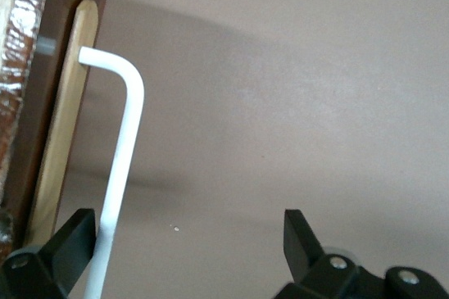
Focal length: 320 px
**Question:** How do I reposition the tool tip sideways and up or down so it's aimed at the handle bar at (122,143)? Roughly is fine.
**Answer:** left 1 in, up 2 in

